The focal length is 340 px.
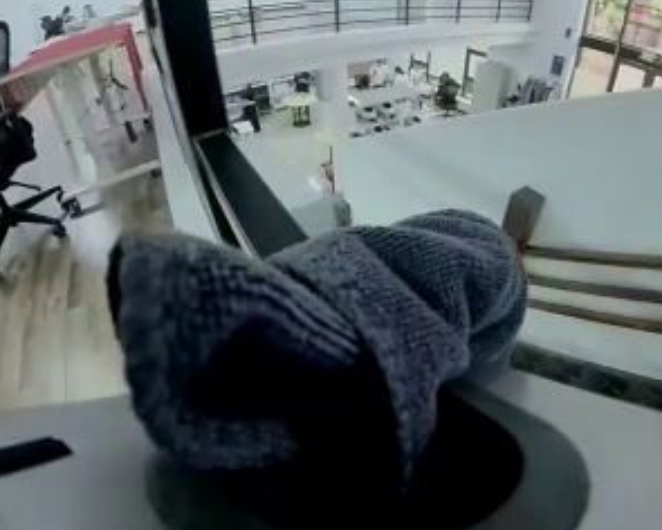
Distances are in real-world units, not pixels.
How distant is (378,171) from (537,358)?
195.6cm

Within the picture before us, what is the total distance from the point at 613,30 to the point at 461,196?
6189 millimetres

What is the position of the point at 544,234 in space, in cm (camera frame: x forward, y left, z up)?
(158.0, -112.7, 12.8)

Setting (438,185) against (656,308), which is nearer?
(656,308)

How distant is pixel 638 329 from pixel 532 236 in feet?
2.382

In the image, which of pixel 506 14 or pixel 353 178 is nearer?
pixel 353 178

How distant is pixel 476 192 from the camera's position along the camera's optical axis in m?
1.912

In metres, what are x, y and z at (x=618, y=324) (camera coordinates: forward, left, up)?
(1.319, -1.369, -0.356)

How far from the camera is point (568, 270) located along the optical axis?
4.939 ft

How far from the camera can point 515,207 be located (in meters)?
1.575

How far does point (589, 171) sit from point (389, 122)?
4.804 meters

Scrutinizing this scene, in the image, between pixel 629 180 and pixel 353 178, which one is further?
pixel 353 178

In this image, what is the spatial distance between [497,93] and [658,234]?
6659mm

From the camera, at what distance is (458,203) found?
210.2cm

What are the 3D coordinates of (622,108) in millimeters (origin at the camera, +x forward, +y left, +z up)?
(952, -1164, 587)

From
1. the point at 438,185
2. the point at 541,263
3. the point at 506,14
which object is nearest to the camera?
the point at 541,263

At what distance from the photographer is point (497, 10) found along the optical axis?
15.888 feet

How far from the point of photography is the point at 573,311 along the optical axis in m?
1.550

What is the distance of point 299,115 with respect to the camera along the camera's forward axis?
27.359ft

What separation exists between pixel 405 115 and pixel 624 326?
17.340 ft

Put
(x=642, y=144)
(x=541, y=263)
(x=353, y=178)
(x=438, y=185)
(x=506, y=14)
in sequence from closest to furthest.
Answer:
1. (x=642, y=144)
2. (x=541, y=263)
3. (x=438, y=185)
4. (x=353, y=178)
5. (x=506, y=14)

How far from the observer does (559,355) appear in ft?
5.586

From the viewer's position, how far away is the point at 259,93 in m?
8.104
